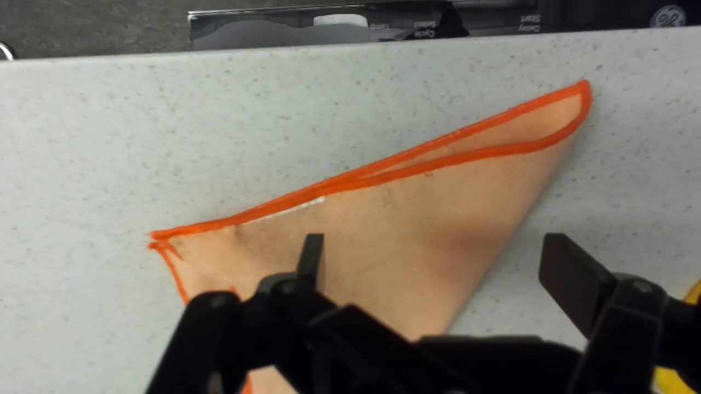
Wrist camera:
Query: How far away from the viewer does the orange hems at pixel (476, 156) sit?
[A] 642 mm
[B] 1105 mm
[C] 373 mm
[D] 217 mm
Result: D
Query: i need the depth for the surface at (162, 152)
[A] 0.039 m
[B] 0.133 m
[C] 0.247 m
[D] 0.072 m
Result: C
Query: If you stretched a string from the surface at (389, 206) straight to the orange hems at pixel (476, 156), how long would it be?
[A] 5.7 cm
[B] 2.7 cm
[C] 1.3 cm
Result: A
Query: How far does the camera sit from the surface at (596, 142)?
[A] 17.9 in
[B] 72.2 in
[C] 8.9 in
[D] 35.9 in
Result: C
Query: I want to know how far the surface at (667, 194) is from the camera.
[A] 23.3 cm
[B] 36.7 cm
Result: A
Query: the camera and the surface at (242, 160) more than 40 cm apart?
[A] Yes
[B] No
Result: B
